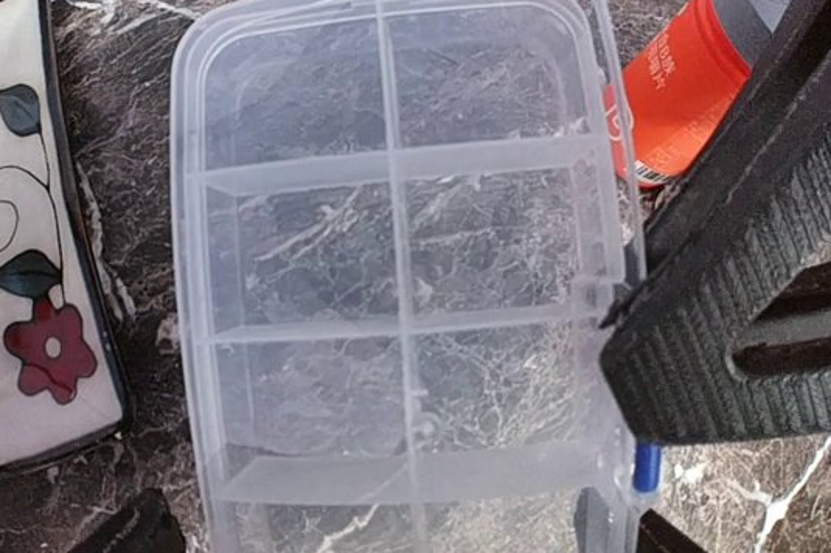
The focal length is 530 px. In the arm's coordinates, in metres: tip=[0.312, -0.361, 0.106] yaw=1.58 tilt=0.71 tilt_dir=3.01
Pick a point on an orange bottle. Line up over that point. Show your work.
Orange bottle: at (684, 83)
Where the gripper would land: (350, 459)
Gap right in the picture ~ 0.111 m
Gap up in the picture ~ 0.119 m
Picture right, in the arm's axes = (cos(yaw), sin(yaw)) = (cos(1.58), sin(1.58)) = (-0.009, 1.000)
Picture up, in the arm's axes = (-sin(yaw), cos(yaw)) = (-1.000, -0.009)
Move = gap right * picture right + gap up * picture up = 0.111 * (-0.009, 1.000) + 0.119 * (-1.000, -0.009) = (-0.120, 0.110) m
Goal = tip + move = (0.312, -0.361) + (-0.120, 0.110) = (0.192, -0.251) m
Length of the move = sqrt((-0.120)**2 + 0.110**2) = 0.163 m
Lined up before the move (within 0.02 m)? 0.163 >= 0.02, so no
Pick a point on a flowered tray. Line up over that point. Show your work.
Flowered tray: at (3, 375)
Where the gripper would land: (350, 459)
Gap right in the picture ~ -0.133 m
Gap up in the picture ~ 0.024 m
Picture right, in the arm's axes = (cos(yaw), sin(yaw)) = (cos(1.58), sin(1.58)) = (-0.009, 1.000)
Picture up, in the arm's axes = (-sin(yaw), cos(yaw)) = (-1.000, -0.009)
Move = gap right * picture right + gap up * picture up = -0.133 * (-0.009, 1.000) + 0.024 * (-1.000, -0.009) = (-0.023, -0.133) m
Goal = tip + move = (0.312, -0.361) + (-0.023, -0.133) = (0.289, -0.494) m
Length of the move = sqrt((-0.023)**2 + (-0.133)**2) = 0.135 m
Lined up before the move (within 0.02 m)? 0.135 >= 0.02, so no
